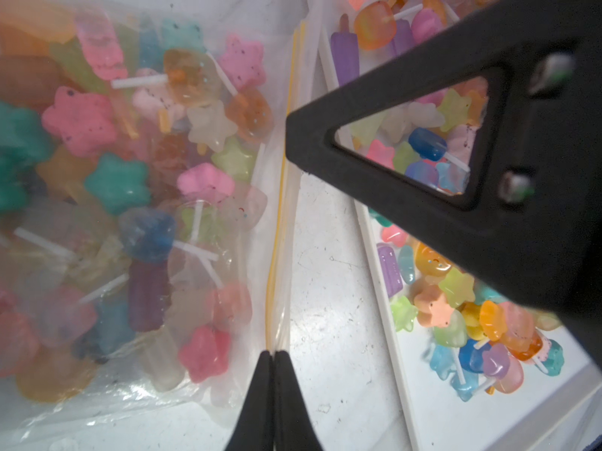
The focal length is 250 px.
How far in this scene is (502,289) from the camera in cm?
6.3

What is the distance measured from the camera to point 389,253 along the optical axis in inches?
6.18

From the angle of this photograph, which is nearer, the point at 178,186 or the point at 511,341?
the point at 178,186

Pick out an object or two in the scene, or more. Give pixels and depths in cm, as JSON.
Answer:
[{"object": "ziploc bag", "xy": [234, 393], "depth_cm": 12.8}]

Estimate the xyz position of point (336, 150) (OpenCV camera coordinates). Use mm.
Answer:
(11, -22, 82)

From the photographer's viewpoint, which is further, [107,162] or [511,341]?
[511,341]

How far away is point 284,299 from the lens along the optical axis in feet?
0.452

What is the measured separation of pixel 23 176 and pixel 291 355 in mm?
140

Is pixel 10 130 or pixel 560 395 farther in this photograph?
pixel 560 395

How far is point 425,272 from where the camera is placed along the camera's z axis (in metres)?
0.160

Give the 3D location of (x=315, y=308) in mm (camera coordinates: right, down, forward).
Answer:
(8, 44, 146)

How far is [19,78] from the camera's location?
0.082m

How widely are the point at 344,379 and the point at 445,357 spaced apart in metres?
0.068

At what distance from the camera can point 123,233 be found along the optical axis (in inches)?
3.77

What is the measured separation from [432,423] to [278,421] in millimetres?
165

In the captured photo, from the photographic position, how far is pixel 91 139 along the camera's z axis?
0.290 ft

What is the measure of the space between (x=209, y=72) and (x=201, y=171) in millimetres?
45

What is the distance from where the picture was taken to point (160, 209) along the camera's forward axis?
0.332ft
